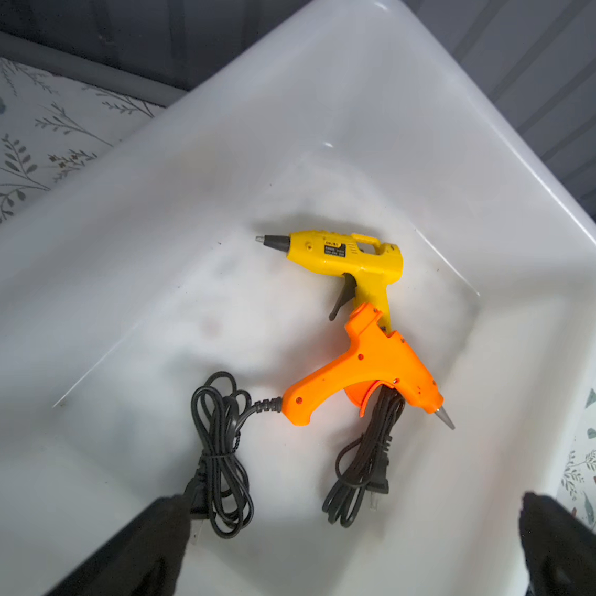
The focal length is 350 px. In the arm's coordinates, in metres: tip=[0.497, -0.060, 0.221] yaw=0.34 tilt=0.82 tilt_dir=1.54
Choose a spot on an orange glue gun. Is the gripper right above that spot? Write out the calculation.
Orange glue gun: pixel (378, 361)
Spot straight below the gripper: (255, 454)
Gap right in the image ~ 0.086 m
Gap up in the image ~ 0.066 m
Image right, in the arm's axes = (cos(yaw), sin(yaw)) = (cos(0.34), sin(0.34)) = (0.943, 0.333)
Image up, in the arm's axes = (-sin(yaw), cos(yaw)) = (-0.333, 0.943)
Move = gap right * image right + gap up * image up = 0.086 * (0.943, 0.333) + 0.066 * (-0.333, 0.943) = (0.059, 0.091) m
New position = tip + move = (0.497, -0.060) + (0.059, 0.091) = (0.556, 0.031) m
Length of the move = sqrt(0.059**2 + 0.091**2) = 0.108 m
Lined up (within 0.02 m)? 0.108 >= 0.02, so no
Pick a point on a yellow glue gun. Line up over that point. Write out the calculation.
Yellow glue gun: pixel (326, 252)
Spot straight below the gripper: (255, 454)
Gap right in the image ~ 0.044 m
Gap up in the image ~ 0.152 m
Image right, in the arm's axes = (cos(yaw), sin(yaw)) = (cos(0.34), sin(0.34)) = (0.943, 0.333)
Image up, in the arm's axes = (-sin(yaw), cos(yaw)) = (-0.333, 0.943)
Move = gap right * image right + gap up * image up = 0.044 * (0.943, 0.333) + 0.152 * (-0.333, 0.943) = (-0.009, 0.158) m
New position = tip + move = (0.497, -0.060) + (-0.009, 0.158) = (0.488, 0.098) m
Length of the move = sqrt((-0.009)**2 + 0.158**2) = 0.158 m
Lined up to begin with (within 0.02 m)? 0.158 >= 0.02, so no
